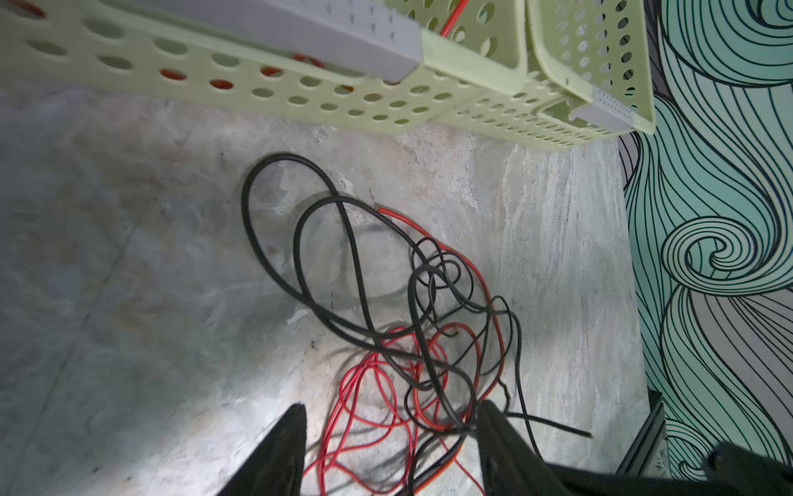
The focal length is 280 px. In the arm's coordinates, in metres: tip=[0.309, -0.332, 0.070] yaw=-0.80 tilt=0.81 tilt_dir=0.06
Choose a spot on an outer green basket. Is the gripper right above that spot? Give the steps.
Outer green basket: pixel (587, 40)
Spot straight below the gripper: (320, 372)
Gap right in the picture: about 0.249 m
Gap up in the picture: about 0.270 m
Picture right, in the arm's axes = (cos(yaw), sin(yaw)) = (cos(-0.80), sin(-0.80)) = (0.697, -0.717)
Picture up, in the arm's axes = (-sin(yaw), cos(yaw)) = (0.717, 0.697)
Move = gap right * picture right + gap up * picture up = 0.249 * (0.697, -0.717) + 0.270 * (0.717, 0.697) = (0.367, 0.010) m
Target = tip + move = (0.309, -0.332) + (0.367, 0.010) = (0.676, -0.322) m
Length of the move = sqrt(0.367^2 + 0.010^2) = 0.367 m
Lined up (within 0.02 m)? 0.367 >= 0.02, so no
